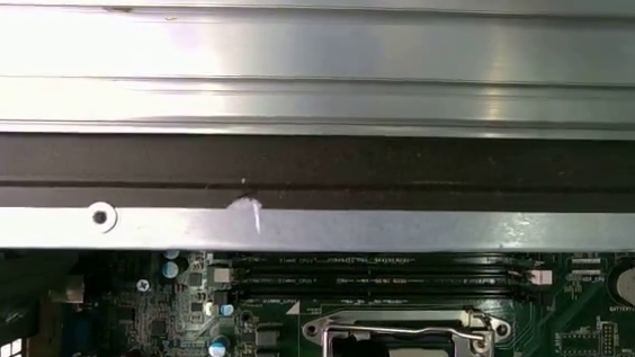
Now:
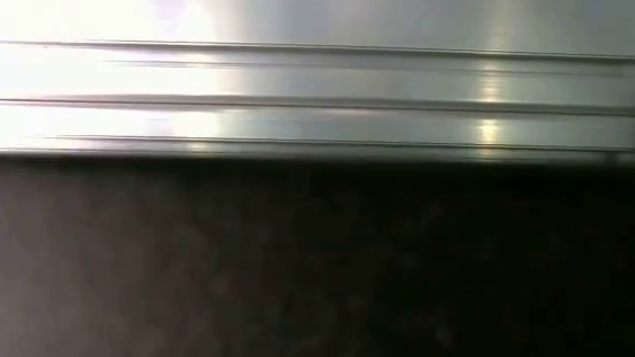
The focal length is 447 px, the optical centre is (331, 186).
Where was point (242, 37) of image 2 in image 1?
[345, 74]
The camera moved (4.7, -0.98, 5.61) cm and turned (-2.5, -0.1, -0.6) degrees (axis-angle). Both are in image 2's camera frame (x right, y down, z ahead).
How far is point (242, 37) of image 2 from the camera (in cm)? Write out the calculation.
Match in image 1: (345, 74)
Lens distortion: small
Corrected for the turn = (345, 74) rotated by (2.5, 0.1, 0.6) degrees = (347, 53)
Shift in x = 347 - 242 = 105 px
Pixels from centre = 347 - 331 = 16 px
Depth = (focal length * move right - pixels from centre * move ahead) / shift = (447 * 4.7 - 16 * 5.61) / 105 = (2100.9 - 89.76) / 105 = 2011.14 / 105 = 19.2 cm
